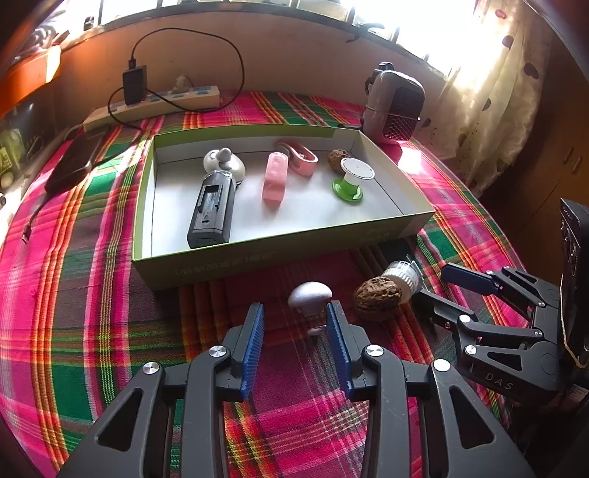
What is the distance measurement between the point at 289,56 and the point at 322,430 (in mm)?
583

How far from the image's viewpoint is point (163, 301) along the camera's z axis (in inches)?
4.79

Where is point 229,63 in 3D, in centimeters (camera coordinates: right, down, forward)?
(-13.5, -38.5, 33.7)

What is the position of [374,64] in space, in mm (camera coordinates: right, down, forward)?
(202, -469, 406)

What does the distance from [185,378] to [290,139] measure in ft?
0.788

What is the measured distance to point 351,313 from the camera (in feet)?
0.473

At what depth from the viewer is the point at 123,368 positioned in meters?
0.090

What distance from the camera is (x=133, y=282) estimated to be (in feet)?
0.400

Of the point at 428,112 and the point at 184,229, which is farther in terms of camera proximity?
the point at 428,112

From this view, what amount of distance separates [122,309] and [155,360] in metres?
0.041

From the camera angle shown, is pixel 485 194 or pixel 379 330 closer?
pixel 379 330

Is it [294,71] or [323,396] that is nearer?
[323,396]

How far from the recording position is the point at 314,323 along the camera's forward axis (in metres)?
0.136

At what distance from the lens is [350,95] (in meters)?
0.476

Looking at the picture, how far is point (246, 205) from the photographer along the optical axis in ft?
0.595

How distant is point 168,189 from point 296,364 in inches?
6.85

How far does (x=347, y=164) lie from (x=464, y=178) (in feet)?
2.448

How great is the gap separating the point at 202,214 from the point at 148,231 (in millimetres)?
43

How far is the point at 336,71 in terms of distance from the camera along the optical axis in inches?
16.18

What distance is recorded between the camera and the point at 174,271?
0.370 feet

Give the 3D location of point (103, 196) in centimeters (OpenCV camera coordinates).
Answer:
(-18.4, -5.2, 15.7)

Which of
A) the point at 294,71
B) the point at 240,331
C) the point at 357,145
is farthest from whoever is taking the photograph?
the point at 294,71

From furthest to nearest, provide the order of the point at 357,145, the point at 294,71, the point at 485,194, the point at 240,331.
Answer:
1. the point at 485,194
2. the point at 294,71
3. the point at 357,145
4. the point at 240,331
